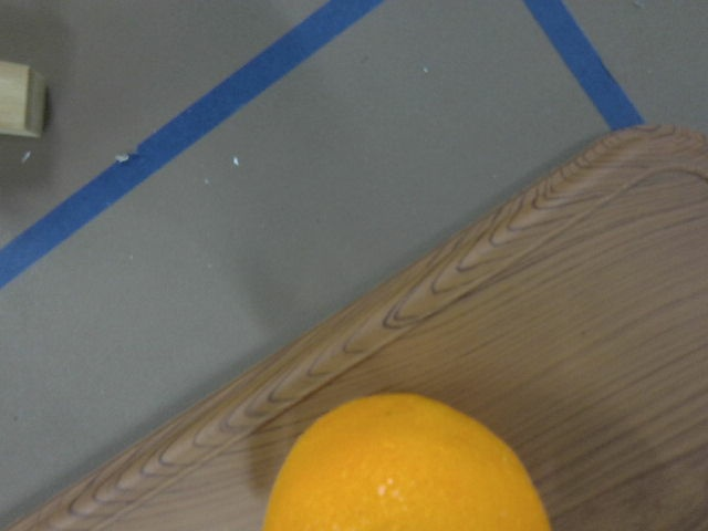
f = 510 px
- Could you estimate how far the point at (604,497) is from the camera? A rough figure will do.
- Roughly 16 centimetres
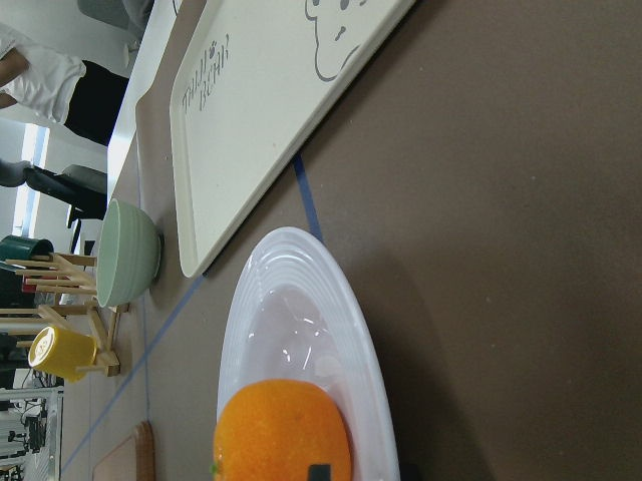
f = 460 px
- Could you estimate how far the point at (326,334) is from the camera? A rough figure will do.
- Roughly 24 centimetres
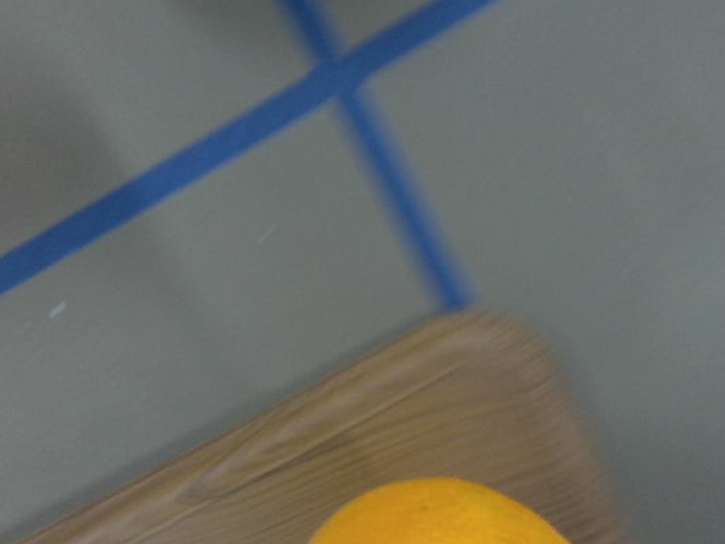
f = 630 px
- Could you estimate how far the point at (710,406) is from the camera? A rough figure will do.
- Roughly 22 centimetres
